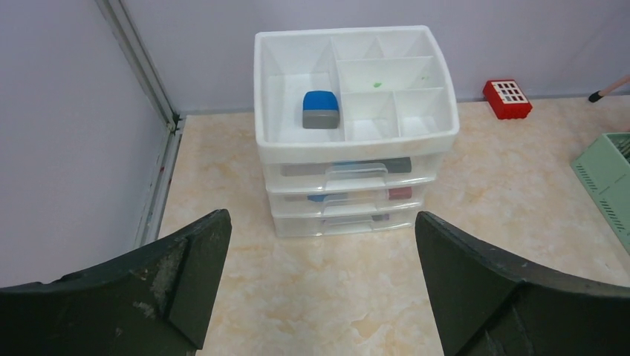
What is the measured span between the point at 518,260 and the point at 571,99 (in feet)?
2.871

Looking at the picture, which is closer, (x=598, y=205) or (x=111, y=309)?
(x=111, y=309)

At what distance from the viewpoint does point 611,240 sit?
0.535m

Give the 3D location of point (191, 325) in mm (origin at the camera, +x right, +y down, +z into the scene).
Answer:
(-43, 50, 107)

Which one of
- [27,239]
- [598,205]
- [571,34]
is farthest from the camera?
[571,34]

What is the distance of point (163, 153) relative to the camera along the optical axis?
2.286 ft

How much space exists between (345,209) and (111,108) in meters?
0.425

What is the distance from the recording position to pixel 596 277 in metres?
0.497

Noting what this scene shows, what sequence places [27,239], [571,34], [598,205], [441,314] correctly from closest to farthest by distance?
[441,314]
[27,239]
[598,205]
[571,34]

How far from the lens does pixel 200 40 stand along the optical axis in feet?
1.999

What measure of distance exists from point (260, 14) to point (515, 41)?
52.6 centimetres

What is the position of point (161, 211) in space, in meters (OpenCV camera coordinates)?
(-0.286, 0.061, 0.576)

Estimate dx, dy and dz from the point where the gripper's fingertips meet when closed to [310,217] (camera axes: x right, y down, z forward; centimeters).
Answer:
(-1.4, 4.0, 33.2)

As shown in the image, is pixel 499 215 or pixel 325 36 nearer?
pixel 325 36

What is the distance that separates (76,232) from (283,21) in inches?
18.98

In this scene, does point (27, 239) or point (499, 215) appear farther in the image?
point (499, 215)

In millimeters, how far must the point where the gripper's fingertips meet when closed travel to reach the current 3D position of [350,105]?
253

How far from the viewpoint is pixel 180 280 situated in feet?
0.321

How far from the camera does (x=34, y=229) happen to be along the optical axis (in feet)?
1.219

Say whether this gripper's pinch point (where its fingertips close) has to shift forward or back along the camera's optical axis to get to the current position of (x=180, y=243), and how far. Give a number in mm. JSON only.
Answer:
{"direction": "back", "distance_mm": 49}

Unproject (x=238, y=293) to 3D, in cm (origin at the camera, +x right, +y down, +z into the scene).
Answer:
(-12.2, 17.4, 48.1)

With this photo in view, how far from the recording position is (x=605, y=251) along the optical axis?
0.523 m

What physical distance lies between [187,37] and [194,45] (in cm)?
1.8

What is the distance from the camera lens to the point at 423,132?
0.392m

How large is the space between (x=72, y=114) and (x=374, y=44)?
1.401ft

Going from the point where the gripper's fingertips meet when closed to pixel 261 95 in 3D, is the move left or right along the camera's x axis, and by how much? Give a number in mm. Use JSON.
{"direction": "left", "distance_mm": 68}

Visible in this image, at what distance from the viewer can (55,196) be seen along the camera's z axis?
1.327 ft
